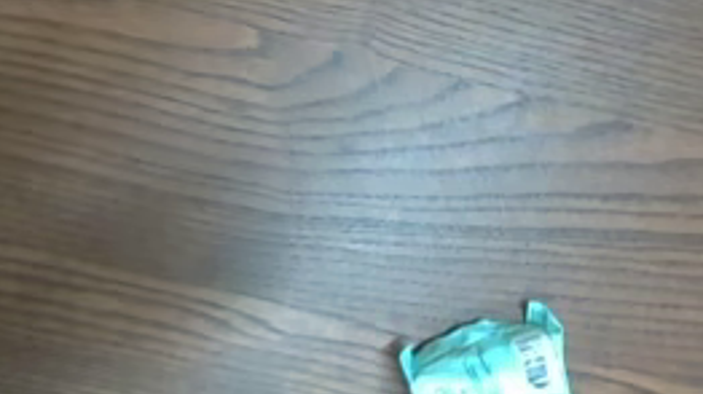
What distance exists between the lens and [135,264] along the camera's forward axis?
39.6cm

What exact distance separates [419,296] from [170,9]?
17.8 centimetres

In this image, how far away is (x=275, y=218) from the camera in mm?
406

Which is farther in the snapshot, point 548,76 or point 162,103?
point 548,76

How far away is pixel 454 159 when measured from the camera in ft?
1.377

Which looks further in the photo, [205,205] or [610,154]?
[610,154]

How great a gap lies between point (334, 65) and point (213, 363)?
14.9 centimetres

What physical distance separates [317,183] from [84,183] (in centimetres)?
10.7

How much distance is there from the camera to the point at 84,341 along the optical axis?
393 mm

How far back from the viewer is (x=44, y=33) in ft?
1.270

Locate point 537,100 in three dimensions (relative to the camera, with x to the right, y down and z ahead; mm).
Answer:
(89, -47, 426)

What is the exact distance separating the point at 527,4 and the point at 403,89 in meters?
0.075

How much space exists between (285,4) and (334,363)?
0.170m

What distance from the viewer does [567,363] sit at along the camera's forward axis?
1.411ft

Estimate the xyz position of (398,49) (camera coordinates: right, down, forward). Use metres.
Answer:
(0.022, -0.070, 0.414)

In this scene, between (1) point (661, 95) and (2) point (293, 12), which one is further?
(1) point (661, 95)

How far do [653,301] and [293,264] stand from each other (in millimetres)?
177

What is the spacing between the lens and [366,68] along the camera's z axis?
0.412 metres

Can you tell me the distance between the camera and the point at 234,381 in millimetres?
404

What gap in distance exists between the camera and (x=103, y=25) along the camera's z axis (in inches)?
15.41

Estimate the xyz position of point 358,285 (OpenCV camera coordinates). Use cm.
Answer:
(0.2, 4.1, 41.3)
